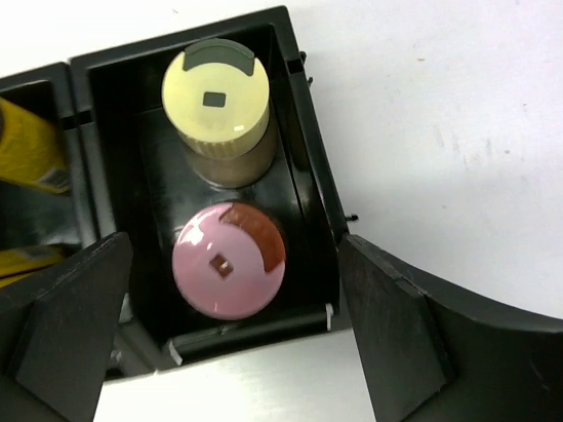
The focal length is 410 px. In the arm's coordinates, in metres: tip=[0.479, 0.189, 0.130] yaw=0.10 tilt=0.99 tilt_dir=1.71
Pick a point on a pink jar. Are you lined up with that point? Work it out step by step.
Pink jar: at (228, 271)
Going straight down, the gripper lands at: (235, 241)
Gap right in the image ≈ -0.003 m
Gap up in the image ≈ -0.012 m
Image right, in the arm's axes = (cos(yaw), sin(yaw)) = (cos(0.10), sin(0.10)) = (0.995, 0.100)
Image up, in the arm's axes = (-sin(yaw), cos(yaw)) = (-0.100, 0.995)
Move = gap right × image right + gap up × image up = -0.003 × (0.995, 0.100) + (-0.012) × (-0.100, 0.995) = (-0.002, -0.012) m
Goal = tip + move = (0.479, 0.189) + (-0.002, -0.012) = (0.477, 0.177) m
Distance to move = √((-0.002)² + (-0.012)²) = 0.012 m
Lined up (within 0.02 m)? 0.012 < 0.02, so yes
